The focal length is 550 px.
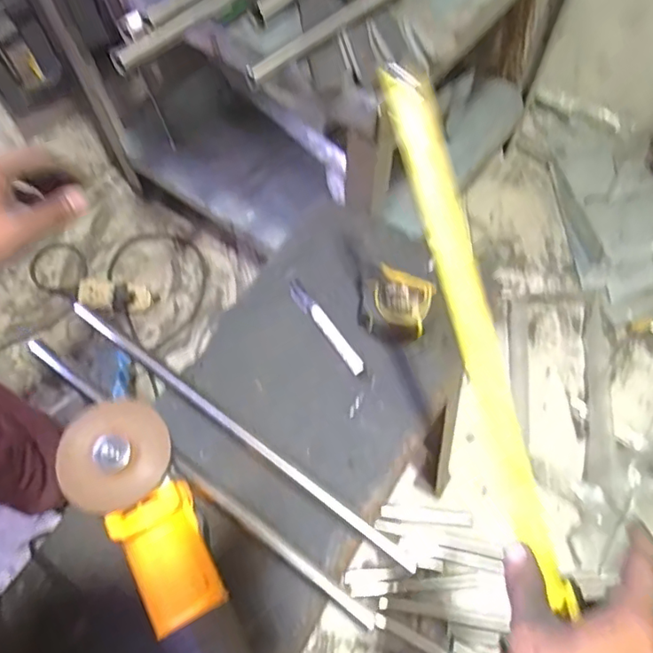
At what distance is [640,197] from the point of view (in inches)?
43.55

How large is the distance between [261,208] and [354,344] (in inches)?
19.33

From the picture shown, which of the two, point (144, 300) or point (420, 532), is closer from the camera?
point (420, 532)

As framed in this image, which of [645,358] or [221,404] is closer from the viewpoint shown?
[221,404]

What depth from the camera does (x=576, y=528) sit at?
0.858 meters

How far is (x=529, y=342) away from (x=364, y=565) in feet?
1.605

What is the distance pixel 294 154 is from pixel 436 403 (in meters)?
0.629

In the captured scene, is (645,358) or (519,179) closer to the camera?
(645,358)

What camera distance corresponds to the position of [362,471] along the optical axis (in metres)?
0.526

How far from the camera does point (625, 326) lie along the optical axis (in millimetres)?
1006

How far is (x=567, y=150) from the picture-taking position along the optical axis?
1.221 metres

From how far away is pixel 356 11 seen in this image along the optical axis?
1.886 feet

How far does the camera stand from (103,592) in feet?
1.604

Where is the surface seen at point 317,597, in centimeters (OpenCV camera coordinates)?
(-0.8, 23.8, 48.2)

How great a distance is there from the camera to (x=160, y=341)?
105.0 centimetres

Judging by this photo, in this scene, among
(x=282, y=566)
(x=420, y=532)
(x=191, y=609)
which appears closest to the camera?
(x=191, y=609)

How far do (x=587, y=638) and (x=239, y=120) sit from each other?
99.7 cm

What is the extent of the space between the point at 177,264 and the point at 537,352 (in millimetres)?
713

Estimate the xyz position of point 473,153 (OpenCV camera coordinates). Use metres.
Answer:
(0.280, -0.330, 1.051)

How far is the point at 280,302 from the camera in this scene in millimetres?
600

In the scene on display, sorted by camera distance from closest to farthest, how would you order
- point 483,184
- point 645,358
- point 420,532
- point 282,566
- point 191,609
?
point 191,609, point 282,566, point 420,532, point 645,358, point 483,184

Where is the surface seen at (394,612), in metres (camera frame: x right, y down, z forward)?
(0.102, 0.431, 0.828)

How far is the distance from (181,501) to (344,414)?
0.587 feet
